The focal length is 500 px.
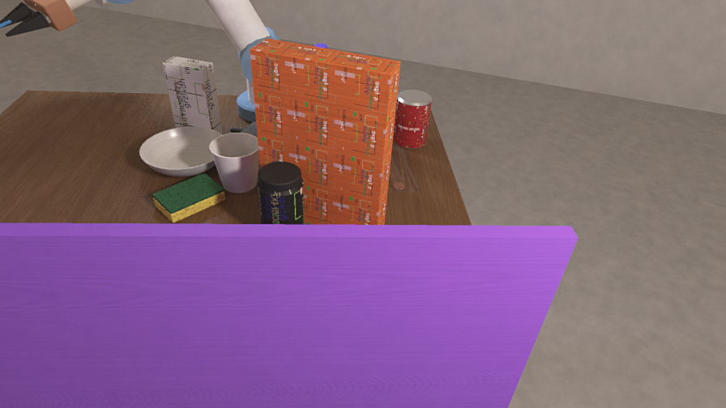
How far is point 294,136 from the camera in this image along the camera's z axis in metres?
0.769

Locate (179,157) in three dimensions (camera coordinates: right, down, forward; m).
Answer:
(-0.372, -0.095, 1.009)

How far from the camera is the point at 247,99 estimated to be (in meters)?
1.166

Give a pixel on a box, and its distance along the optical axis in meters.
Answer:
[192,93], 0.994 meters

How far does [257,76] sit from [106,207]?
0.384 m

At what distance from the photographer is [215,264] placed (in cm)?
53.0

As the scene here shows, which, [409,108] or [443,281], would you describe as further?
[409,108]

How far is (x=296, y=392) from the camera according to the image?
0.683 m

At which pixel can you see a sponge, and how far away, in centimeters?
[189, 197], 86.8 centimeters

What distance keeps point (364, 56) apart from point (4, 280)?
0.513 m

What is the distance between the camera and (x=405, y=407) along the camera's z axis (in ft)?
2.364

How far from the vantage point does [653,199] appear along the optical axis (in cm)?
246.1

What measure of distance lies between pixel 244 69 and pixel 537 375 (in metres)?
1.308

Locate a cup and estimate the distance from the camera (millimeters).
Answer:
(237,168), 887 millimeters

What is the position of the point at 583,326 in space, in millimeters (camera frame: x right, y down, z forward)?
(797, 443, 1796)

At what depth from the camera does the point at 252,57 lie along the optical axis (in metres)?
0.714

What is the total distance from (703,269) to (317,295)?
2.108 m

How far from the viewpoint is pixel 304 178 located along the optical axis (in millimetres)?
811

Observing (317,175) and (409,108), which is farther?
(409,108)

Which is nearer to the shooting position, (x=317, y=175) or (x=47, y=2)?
(x=317, y=175)
